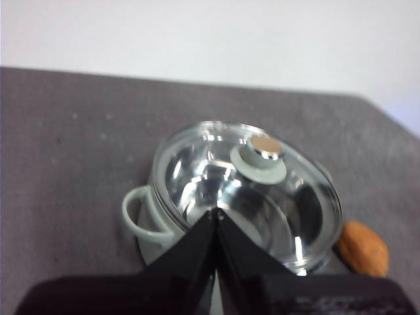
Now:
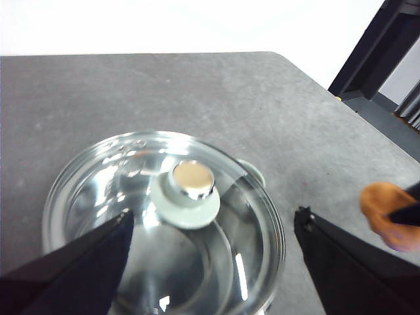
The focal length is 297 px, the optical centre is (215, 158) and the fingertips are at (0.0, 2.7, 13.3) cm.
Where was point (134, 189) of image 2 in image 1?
[216, 173]
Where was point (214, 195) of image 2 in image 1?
[281, 165]
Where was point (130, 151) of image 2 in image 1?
[217, 135]
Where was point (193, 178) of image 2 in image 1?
[266, 146]
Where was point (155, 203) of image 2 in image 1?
[234, 164]
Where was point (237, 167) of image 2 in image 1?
[303, 159]
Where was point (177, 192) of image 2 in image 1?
[253, 152]
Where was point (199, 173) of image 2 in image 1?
[271, 144]
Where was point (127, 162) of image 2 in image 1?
[214, 145]
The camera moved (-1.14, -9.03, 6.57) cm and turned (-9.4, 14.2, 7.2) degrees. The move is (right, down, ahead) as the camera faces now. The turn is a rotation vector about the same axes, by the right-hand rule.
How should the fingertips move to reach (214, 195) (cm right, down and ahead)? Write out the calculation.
Match in image 1: (281, 165)
Lens distortion: small
With the camera's turn undone = (281, 165) rotated by (9.4, -14.2, -7.2) degrees = (204, 113)
Parallax in y = 113 - 195 = -82 px
Pixels from centre = 113 - 158 = -45 px
Depth = (focal length * move down - pixels from centre * move ahead) / parallax = (297 * (-9.03) - (-45) * 6.57) / (-82) = (-2681.91 - (-295.65)) / (-82) = -2386.26 / (-82) = 29.1 cm
Right of the camera = (x - centre x) * depth / focal length = (214 - 215) * 29.1 / 297 = -0.1 cm
Down from the camera = (y - centre y) * depth / focal length = (195 - 158) * 29.1 / 297 = 3.6 cm
Offset = (right, down, depth) - fingertips = (-0.1, 3.6, 29.1) - (0.0, 2.7, 13.3) = (-0.1, 0.9, 15.8) cm
If I closed now, would that point be between the fingertips? no
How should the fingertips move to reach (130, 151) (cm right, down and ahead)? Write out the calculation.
Match in image 1: (217, 135)
Lens distortion: small
With the camera's turn undone = (217, 135) rotated by (9.4, -14.2, -7.2) degrees = (135, 88)
Parallax in y = 88 - 151 = -63 px
Pixels from centre = 88 - 158 = -70 px
Depth = (focal length * move down - pixels from centre * move ahead) / parallax = (297 * (-9.03) - (-70) * 6.57) / (-63) = (-2681.91 - (-459.9)) / (-63) = -2222.01 / (-63) = 35.3 cm
Right of the camera = (x - centre x) * depth / focal length = (130 - 215) * 35.3 / 297 = -10.1 cm
Down from the camera = (y - centre y) * depth / focal length = (151 - 158) * 35.3 / 297 = -0.8 cm
Offset = (right, down, depth) - fingertips = (-10.1, -0.8, 35.3) - (0.0, 2.7, 13.3) = (-10.1, -3.5, 22.0) cm
If I closed now, would that point be between the fingertips? no
